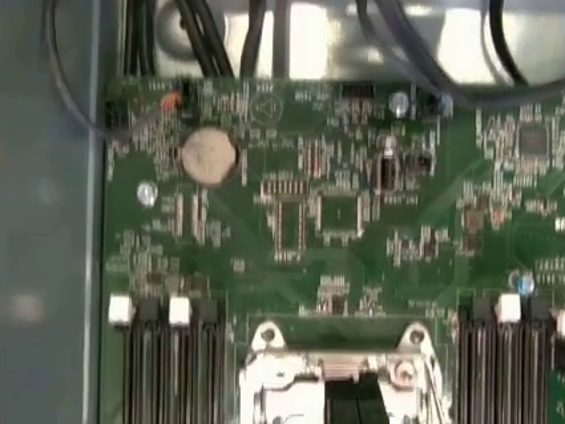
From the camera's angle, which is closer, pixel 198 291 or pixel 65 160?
pixel 65 160

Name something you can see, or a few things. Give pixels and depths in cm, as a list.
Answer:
- green motherboard (339, 210): 19.8 cm

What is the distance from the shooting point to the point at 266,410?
0.20 metres

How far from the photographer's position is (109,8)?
0.673ft

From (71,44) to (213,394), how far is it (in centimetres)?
13.3

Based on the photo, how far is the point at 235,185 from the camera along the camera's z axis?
0.657ft

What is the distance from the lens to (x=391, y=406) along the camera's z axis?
0.19 metres

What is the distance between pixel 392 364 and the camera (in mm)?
194

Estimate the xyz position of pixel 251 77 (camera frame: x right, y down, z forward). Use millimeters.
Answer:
(-12, -54, 212)

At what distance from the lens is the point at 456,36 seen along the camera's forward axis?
0.21m

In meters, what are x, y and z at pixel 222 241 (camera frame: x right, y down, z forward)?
(-0.022, 0.011, 0.201)

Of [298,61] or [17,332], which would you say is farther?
[298,61]

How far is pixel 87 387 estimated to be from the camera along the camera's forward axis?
0.650ft

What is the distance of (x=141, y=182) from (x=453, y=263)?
12.1cm

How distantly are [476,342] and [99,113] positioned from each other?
16.2 centimetres

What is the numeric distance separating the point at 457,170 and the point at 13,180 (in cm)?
14.7

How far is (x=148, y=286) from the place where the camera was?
20.3 cm
